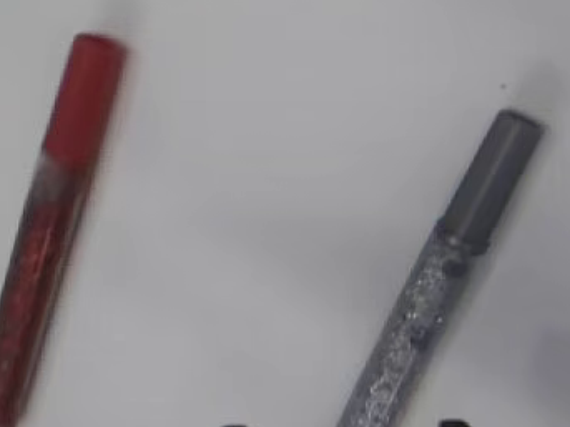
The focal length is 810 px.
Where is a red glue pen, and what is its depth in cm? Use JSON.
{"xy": [49, 235], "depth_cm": 22.6}
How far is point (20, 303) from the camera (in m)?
0.234
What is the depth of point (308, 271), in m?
0.219
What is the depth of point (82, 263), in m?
0.241
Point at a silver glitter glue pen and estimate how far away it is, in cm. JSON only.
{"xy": [422, 316], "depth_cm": 19.9}
